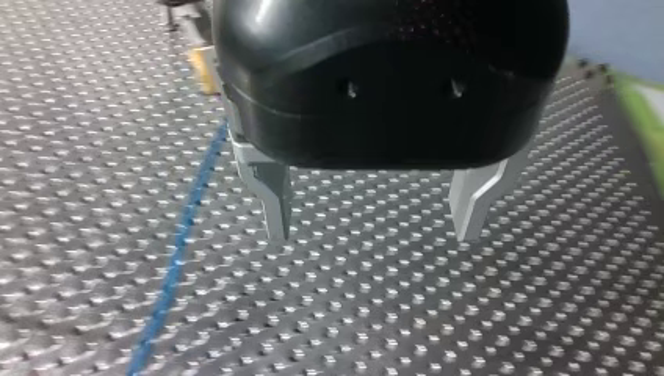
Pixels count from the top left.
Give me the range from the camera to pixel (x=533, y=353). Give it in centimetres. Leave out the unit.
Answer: 33.1
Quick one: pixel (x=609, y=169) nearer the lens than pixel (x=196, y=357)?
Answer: No.
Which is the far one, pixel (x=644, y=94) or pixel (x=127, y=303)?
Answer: pixel (x=644, y=94)
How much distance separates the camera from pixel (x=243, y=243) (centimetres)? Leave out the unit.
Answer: 35.5
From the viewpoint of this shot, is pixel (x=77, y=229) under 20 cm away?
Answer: No.
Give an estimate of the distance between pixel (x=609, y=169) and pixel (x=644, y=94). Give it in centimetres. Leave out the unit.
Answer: 22.4
